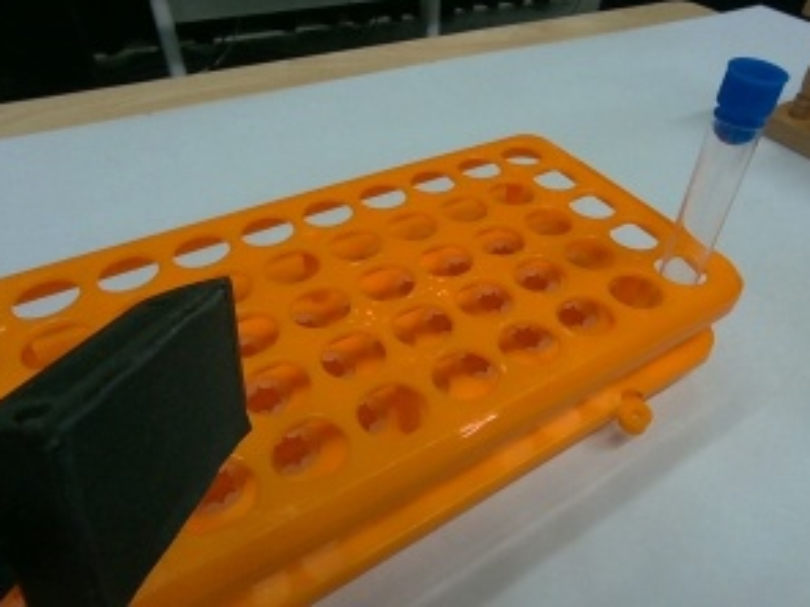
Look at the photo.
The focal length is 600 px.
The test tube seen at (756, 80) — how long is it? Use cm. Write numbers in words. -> seven centimetres
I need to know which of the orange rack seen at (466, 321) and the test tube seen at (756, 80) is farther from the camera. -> the orange rack
